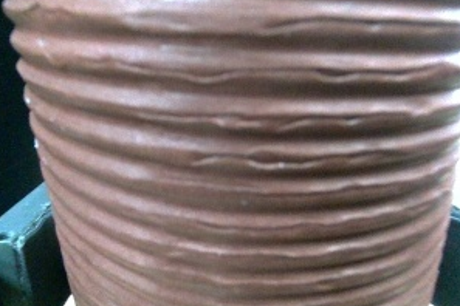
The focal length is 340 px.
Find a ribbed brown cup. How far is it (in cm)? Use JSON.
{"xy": [248, 172], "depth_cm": 4.4}
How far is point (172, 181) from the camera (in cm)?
4.6
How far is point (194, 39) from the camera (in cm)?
3.9
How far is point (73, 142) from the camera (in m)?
0.050
